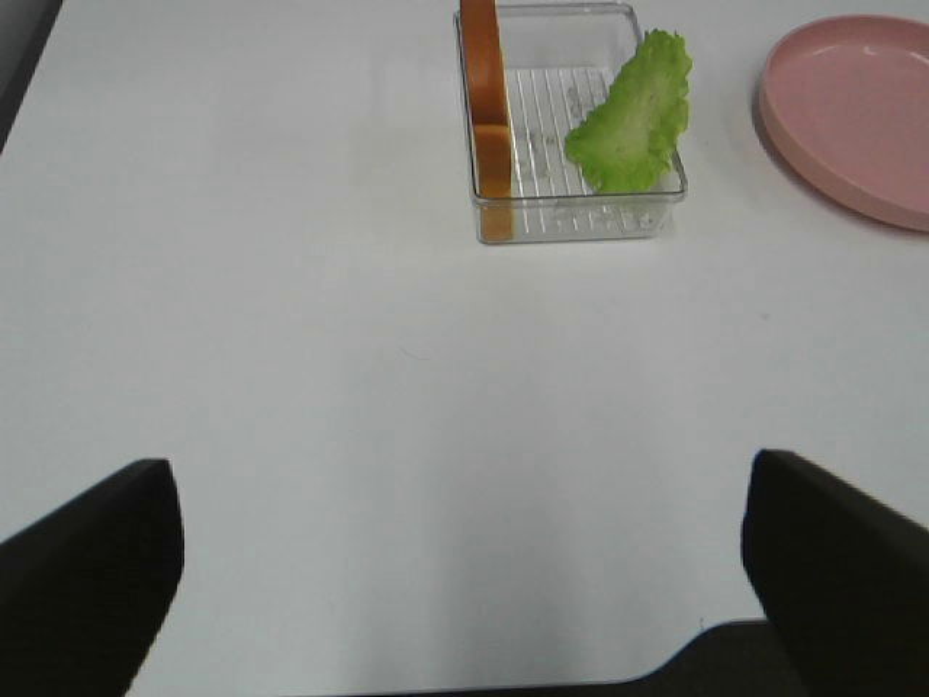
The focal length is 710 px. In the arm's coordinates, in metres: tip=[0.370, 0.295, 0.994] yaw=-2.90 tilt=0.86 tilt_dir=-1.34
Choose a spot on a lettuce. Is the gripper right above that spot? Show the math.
Lettuce: at (635, 118)
Going straight down, the gripper lands at: (442, 636)
Error right in the picture ≈ 0.125 m
Error up in the picture ≈ 0.323 m
Picture right, in the arm's axes = (cos(yaw), sin(yaw)) = (cos(-2.90), sin(-2.90)) = (-0.971, -0.239)
Picture up, in the arm's axes = (-sin(yaw), cos(yaw)) = (0.239, -0.971)
Move = error right × picture right + error up × picture up = 0.125 × (-0.971, -0.239) + 0.323 × (0.239, -0.971) = (-0.044, -0.344) m
Goal = tip + move = (0.370, 0.295) + (-0.044, -0.344) = (0.326, -0.049) m
Length of the move = √((-0.044)² + (-0.344)²) = 0.347 m
Lined up (within 0.02 m)? 0.347 ≥ 0.02, so no
